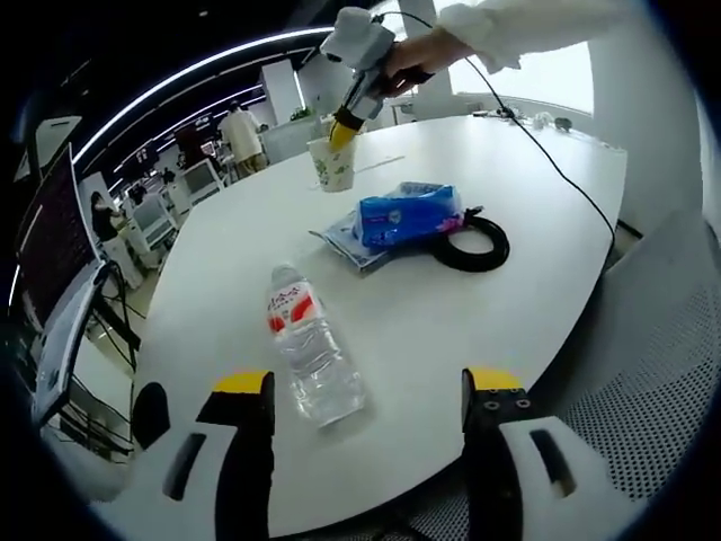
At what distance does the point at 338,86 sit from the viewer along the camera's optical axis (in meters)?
4.050

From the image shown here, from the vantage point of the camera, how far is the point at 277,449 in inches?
5.56

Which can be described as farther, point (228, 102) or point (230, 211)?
point (228, 102)

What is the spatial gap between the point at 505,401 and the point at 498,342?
125 millimetres

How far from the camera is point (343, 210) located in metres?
0.427

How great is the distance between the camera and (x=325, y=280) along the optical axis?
290 mm

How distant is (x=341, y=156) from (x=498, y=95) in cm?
263.2

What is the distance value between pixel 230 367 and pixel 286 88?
6194 mm

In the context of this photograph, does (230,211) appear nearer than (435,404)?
No

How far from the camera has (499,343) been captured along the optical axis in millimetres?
178

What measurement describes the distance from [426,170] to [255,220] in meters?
0.414

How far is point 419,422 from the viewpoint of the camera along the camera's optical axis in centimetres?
14.6

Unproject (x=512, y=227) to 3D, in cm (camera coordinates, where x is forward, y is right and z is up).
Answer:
(29.6, 20.8, 5.8)

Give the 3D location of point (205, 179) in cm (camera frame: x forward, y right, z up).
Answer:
(202.3, -177.3, 95.5)

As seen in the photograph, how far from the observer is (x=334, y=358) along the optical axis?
15.7 centimetres

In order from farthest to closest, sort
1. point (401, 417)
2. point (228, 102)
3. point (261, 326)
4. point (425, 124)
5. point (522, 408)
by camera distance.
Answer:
point (228, 102)
point (425, 124)
point (261, 326)
point (401, 417)
point (522, 408)

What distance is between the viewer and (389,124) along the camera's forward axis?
347.1 centimetres

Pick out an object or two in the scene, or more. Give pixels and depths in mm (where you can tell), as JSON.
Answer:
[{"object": "paper cup", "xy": [334, 165], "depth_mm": 321}, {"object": "blue tissue pack", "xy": [408, 215], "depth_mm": 309}, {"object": "white table", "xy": [528, 169], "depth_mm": 453}, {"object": "black cable coil", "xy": [472, 241]}, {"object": "clear water bottle", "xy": [312, 351]}]
